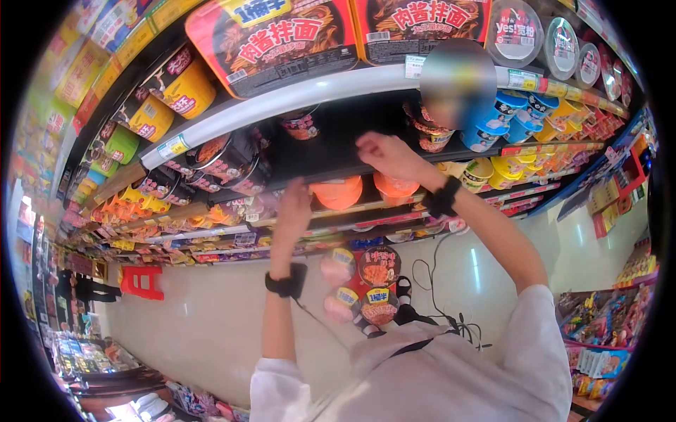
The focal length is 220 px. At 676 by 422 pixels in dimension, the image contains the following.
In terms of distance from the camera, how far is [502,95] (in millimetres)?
292

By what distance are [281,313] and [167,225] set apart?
31.88 inches

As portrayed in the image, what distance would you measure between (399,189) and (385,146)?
27.1 cm

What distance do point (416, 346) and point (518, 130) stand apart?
2.050ft

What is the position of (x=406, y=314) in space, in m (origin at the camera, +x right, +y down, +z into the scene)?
(0.425, 0.647, 1.129)

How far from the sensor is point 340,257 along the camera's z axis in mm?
823

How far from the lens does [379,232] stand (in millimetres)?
1172

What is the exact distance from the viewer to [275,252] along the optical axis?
13.54 inches

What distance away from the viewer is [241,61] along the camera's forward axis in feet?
0.72

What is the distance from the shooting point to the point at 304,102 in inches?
12.17

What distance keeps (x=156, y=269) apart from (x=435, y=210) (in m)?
2.67

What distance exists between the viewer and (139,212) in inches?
23.54

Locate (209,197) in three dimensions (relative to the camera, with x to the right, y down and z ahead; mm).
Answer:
(-398, -29, 595)

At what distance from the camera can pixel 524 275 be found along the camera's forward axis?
228mm

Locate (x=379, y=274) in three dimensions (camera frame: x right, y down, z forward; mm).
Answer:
(147, 229, 691)

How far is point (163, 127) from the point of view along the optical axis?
0.32 meters
